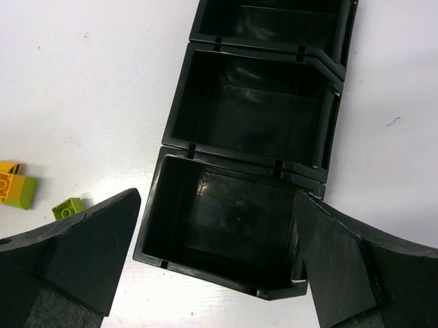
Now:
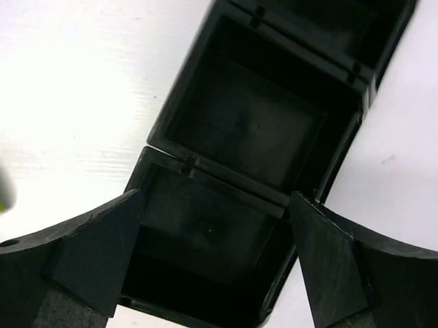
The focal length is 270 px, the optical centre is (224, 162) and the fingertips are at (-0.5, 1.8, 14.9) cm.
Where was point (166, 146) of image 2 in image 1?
[174, 142]
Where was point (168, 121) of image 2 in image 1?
[172, 128]
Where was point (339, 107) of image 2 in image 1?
[313, 86]
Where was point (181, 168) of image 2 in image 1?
[187, 155]
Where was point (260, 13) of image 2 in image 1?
[219, 41]
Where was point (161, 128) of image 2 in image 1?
[168, 132]
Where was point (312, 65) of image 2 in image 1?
[267, 60]
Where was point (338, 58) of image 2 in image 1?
[285, 48]
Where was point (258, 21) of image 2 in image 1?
[219, 46]
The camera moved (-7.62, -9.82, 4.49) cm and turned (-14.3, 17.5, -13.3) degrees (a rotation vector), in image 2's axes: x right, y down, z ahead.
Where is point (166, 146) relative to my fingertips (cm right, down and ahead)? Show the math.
Match in image 1: (174, 142)
Lens distortion: small
Corrected for the turn = (174, 142) rotated by (14.3, -17.5, 13.3) degrees = (91, 41)
Disparity in y = 41 - 146 = -105 px
Pixels from centre = 41 - 162 = -121 px
Depth = (focal length * move down - pixels from centre * move ahead) / disparity = (270 * (-9.82) - (-121) * 4.49) / (-105) = (-2651.4 - (-543.29)) / (-105) = -2108.11 / (-105) = 20.1 cm
Right of the camera = (x - centre x) * depth / focal length = (166 - 224) * 20.1 / 270 = -4.3 cm
Down from the camera = (y - centre y) * depth / focal length = (146 - 162) * 20.1 / 270 = -1.2 cm
From the fingertips = (right, down, depth) - fingertips = (-4.3, -1.2, 20.1) - (-0.5, 1.8, 14.9) = (-3.8, -3.0, 5.2) cm
Between the fingers? no
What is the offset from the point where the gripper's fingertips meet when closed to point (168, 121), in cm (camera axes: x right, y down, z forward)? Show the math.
Match in image 1: (172, 128)
Lens distortion: small
Corrected for the turn = (172, 128) rotated by (14.3, -17.5, 13.3) degrees = (91, 23)
Disparity in y = 23 - 121 = -98 px
Pixels from centre = 23 - 162 = -139 px
Depth = (focal length * move down - pixels from centre * move ahead) / disparity = (270 * (-9.82) - (-139) * 4.49) / (-98) = (-2651.4 - (-624.11)) / (-98) = -2027.29 / (-98) = 20.7 cm
Right of the camera = (x - centre x) * depth / focal length = (168 - 224) * 20.7 / 270 = -4.3 cm
Down from the camera = (y - centre y) * depth / focal length = (121 - 162) * 20.7 / 270 = -3.1 cm
From the fingertips = (right, down, depth) - fingertips = (-4.3, -3.1, 20.7) - (-0.5, 1.8, 14.9) = (-3.8, -4.9, 5.8) cm
Between the fingers? no
